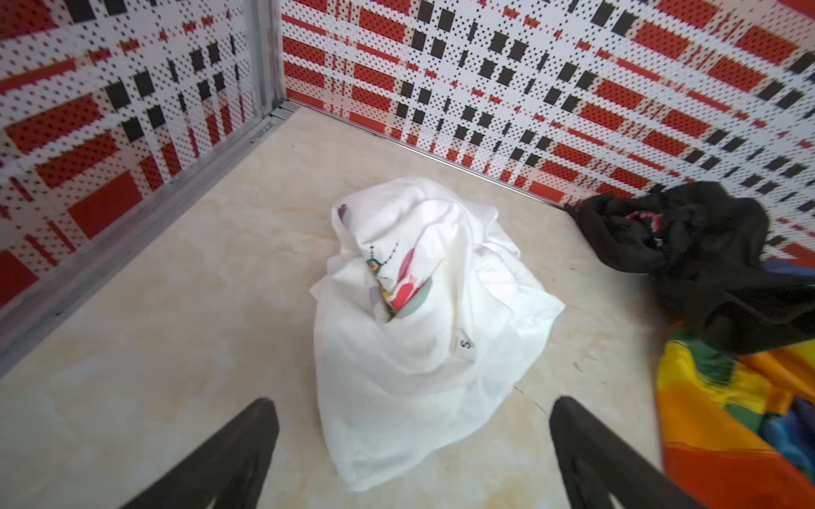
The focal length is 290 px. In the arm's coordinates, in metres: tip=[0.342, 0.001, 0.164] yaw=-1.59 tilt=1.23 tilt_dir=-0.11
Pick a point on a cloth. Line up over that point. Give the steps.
Cloth: at (422, 354)
Going straight down, the gripper lands at: (353, 483)
Gap right in the image ≈ 0.032 m
Gap up in the image ≈ 0.062 m
Image right, in the arm's axes = (cos(yaw), sin(yaw)) = (cos(-1.59), sin(-1.59)) = (-0.019, -1.000)
Image up, in the arm's axes = (-sin(yaw), cos(yaw)) = (1.000, -0.019)
Move = gap right × image right + gap up × image up = 0.032 × (-0.019, -1.000) + 0.062 × (1.000, -0.019) = (0.061, -0.033) m
New position = tip + move = (0.342, 0.001) + (0.061, -0.033) = (0.403, -0.032) m
Distance to move = √(0.061² + (-0.033)²) = 0.069 m
Already lined up (within 0.02 m)? 0.069 ≥ 0.02, so no
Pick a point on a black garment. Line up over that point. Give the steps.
Black garment: at (748, 308)
Going straight down, the gripper lands at: (353, 483)
Gap right in the image ≈ 0.357 m
Gap up in the image ≈ 0.125 m
Image right, in the arm's axes = (cos(yaw), sin(yaw)) = (cos(-1.59), sin(-1.59)) = (-0.019, -1.000)
Image up, in the arm's axes = (-sin(yaw), cos(yaw)) = (1.000, -0.019)
Move = gap right × image right + gap up × image up = 0.357 × (-0.019, -1.000) + 0.125 × (1.000, -0.019) = (0.118, -0.359) m
New position = tip + move = (0.342, 0.001) + (0.118, -0.359) = (0.460, -0.358) m
Distance to move = √(0.118² + (-0.359)²) = 0.378 m
Already lined up (within 0.02 m)? 0.378 ≥ 0.02, so no
